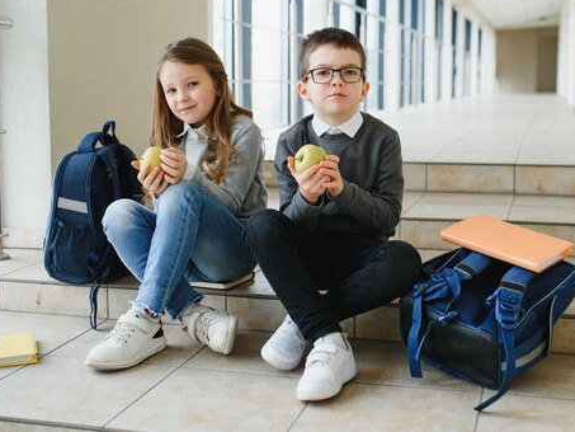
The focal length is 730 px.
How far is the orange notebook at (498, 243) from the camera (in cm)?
179.7
